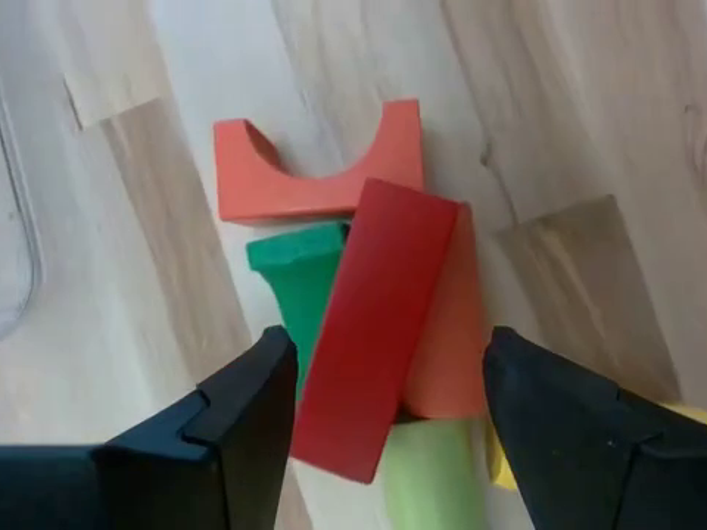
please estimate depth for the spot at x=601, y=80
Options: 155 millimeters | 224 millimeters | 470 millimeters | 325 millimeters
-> 155 millimeters
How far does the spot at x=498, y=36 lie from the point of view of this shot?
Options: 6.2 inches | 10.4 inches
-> 6.2 inches
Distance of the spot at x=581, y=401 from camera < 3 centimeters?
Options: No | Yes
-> No
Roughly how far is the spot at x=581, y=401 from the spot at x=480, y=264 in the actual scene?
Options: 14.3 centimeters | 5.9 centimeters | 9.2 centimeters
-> 9.2 centimeters
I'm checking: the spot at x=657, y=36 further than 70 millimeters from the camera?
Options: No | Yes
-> Yes
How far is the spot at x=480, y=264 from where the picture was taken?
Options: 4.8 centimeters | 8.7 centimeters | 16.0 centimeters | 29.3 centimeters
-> 16.0 centimeters
